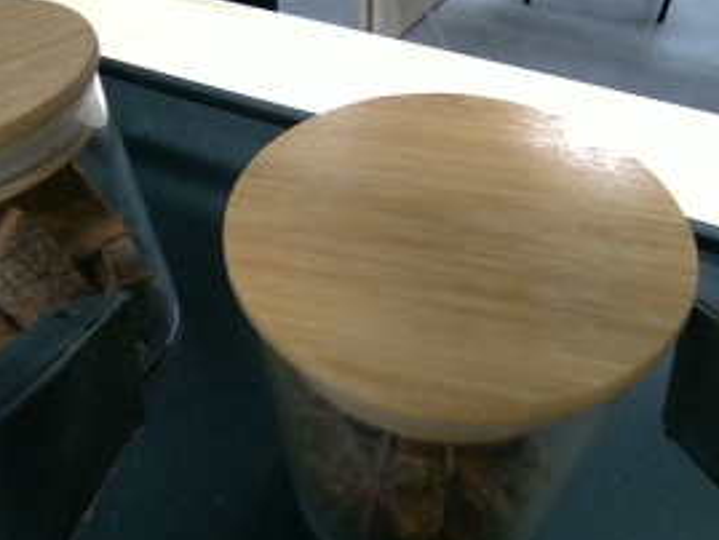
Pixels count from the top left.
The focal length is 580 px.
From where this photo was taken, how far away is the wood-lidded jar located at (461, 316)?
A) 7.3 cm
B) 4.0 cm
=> A
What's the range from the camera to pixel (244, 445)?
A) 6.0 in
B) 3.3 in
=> A
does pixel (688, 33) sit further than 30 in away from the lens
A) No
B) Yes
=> B
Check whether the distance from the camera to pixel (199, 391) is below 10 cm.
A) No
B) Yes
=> A
